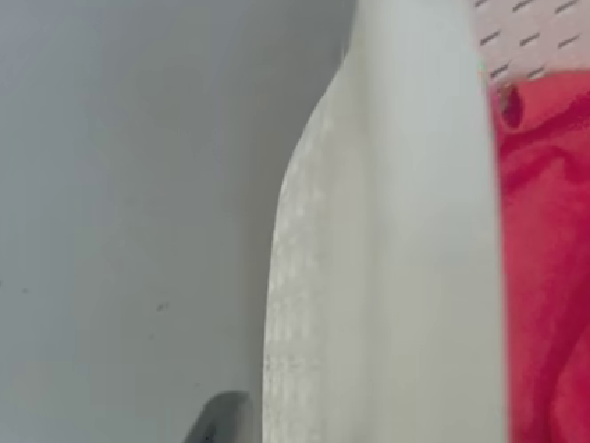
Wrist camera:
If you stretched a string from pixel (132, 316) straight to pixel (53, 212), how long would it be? 0.043 m
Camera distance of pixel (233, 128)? 0.236 m
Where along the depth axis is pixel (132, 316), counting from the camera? 0.219 m
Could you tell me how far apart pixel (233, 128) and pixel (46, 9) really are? 0.073 m
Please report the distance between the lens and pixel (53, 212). 0.225 m
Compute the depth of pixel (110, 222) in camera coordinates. 0.226 m
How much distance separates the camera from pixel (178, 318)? 0.219 m
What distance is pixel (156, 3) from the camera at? 0.243 m
